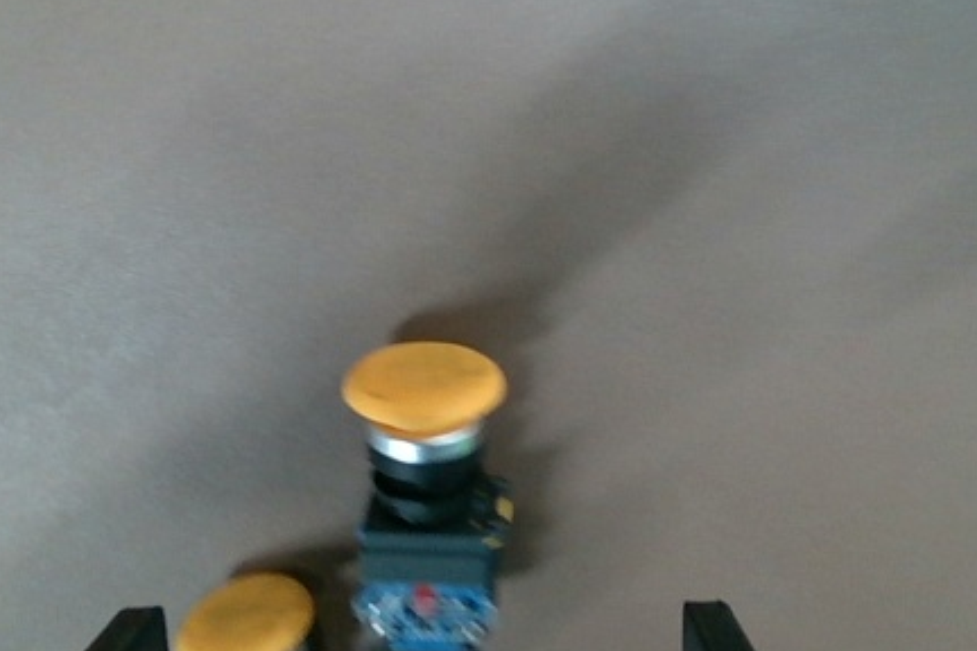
Question: how wide would u say the yellow-capped button located at <421, 389> is
Use cm.
Answer: 4.0 centimetres.

